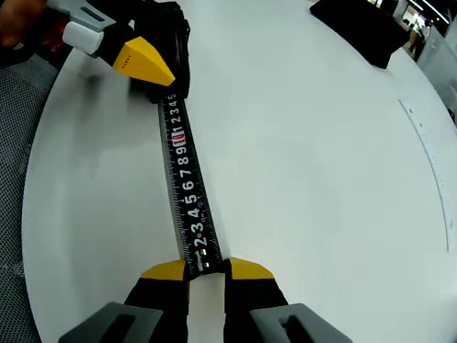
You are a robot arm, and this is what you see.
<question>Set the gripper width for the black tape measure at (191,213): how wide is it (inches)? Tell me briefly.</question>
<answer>The black tape measure at (191,213) is roughly 0.9 inches across.</answer>
